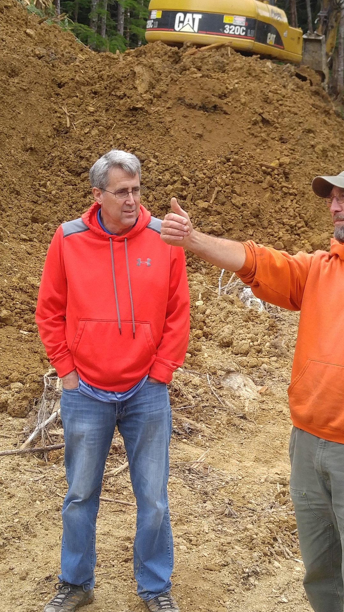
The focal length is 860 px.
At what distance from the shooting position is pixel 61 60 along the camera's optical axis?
37.3 ft

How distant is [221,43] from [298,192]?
3898mm

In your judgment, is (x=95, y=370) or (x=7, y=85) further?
(x=7, y=85)

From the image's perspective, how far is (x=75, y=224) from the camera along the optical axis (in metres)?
3.63

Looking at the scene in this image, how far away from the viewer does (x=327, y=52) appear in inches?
638

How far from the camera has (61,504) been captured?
4.94m

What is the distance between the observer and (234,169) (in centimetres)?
1015

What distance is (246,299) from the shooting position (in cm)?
837

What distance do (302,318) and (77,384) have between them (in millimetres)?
1040

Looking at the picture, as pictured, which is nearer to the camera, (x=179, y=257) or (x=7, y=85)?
(x=179, y=257)

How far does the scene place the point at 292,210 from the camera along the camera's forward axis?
985 centimetres

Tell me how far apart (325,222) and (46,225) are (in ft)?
10.7

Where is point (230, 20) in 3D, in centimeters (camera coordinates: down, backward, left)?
(-431, -1294, -89)

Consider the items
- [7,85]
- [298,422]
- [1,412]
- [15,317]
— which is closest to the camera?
[298,422]

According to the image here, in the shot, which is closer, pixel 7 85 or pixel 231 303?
pixel 231 303

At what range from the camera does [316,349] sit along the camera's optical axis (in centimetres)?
302

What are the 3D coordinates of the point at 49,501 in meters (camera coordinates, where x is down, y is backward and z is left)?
(1.11, -4.90, 0.70)

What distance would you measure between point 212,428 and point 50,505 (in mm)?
1580

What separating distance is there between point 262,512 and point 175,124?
6.62 metres

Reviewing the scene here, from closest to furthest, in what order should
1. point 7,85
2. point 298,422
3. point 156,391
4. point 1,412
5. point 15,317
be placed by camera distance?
point 298,422 → point 156,391 → point 1,412 → point 15,317 → point 7,85

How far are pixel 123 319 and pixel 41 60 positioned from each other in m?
8.23

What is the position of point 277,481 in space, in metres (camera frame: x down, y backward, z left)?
(1.10, -5.45, -0.66)

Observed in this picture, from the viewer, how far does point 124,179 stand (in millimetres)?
3456
